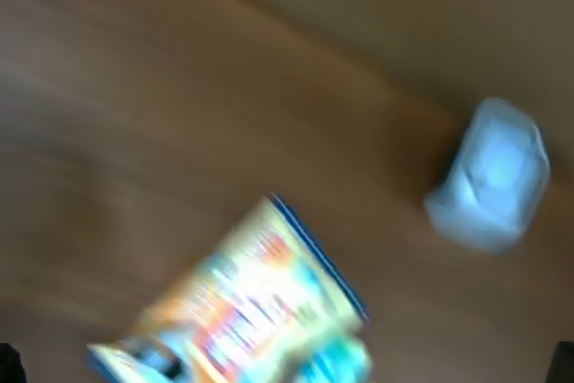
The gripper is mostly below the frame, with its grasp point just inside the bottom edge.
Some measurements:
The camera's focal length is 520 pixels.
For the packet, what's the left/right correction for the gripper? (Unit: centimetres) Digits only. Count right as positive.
-4.3
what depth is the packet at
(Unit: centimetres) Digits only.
46.3
